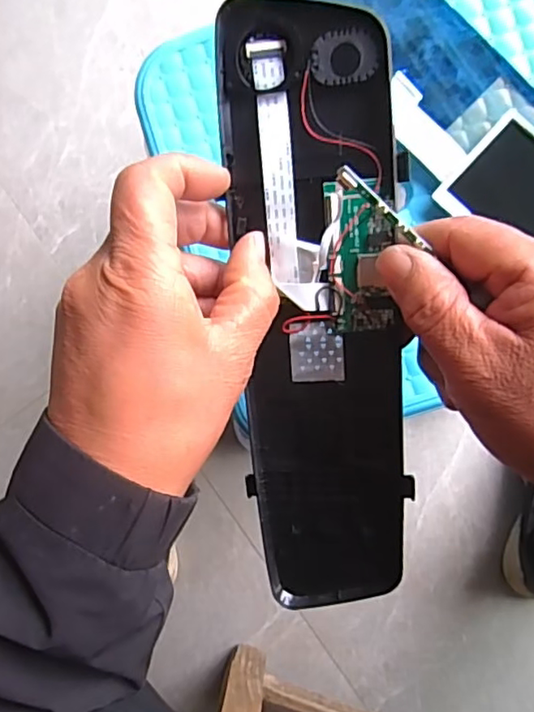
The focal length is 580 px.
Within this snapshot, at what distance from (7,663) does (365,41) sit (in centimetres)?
28.1

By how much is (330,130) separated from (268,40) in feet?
0.146

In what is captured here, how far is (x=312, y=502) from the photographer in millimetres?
304

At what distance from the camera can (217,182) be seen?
0.249m

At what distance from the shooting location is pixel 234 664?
0.761 m

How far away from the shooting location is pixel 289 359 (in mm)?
288

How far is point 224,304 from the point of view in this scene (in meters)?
0.249

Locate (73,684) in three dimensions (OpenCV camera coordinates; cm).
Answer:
(-7.8, 13.3, 22.6)

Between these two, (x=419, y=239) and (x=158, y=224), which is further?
(x=419, y=239)

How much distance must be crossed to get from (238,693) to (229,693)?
0.037 feet

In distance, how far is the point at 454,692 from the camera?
81.6 centimetres

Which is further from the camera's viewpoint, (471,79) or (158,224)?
(471,79)

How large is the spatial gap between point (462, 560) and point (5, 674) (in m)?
0.726

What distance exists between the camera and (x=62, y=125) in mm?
839

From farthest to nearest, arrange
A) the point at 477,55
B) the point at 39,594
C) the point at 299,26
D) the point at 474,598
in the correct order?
1. the point at 474,598
2. the point at 477,55
3. the point at 299,26
4. the point at 39,594

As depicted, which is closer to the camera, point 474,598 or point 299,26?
point 299,26

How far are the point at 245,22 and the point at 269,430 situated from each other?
0.602 ft

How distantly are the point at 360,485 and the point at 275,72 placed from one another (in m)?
0.195

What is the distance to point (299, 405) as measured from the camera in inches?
11.54

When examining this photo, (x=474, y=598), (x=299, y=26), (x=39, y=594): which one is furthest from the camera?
(x=474, y=598)

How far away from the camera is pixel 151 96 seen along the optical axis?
365 mm

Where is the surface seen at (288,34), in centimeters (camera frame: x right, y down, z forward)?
(0.8, -13.1, 24.5)

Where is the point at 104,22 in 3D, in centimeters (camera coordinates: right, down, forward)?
(-22.8, -46.3, 82.9)
